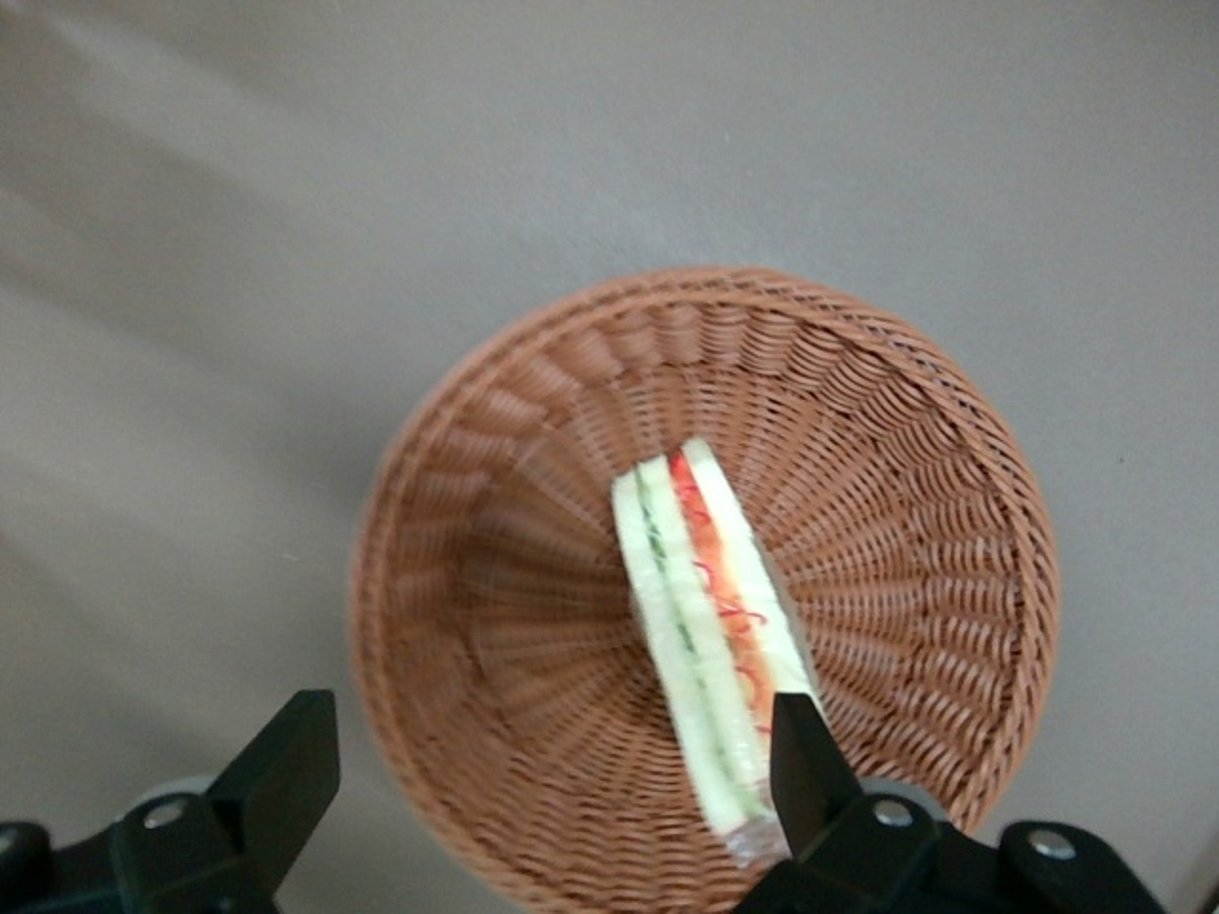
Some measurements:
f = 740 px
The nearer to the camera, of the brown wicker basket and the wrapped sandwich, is the wrapped sandwich.
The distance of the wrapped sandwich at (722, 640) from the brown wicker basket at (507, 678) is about 13.0 cm.
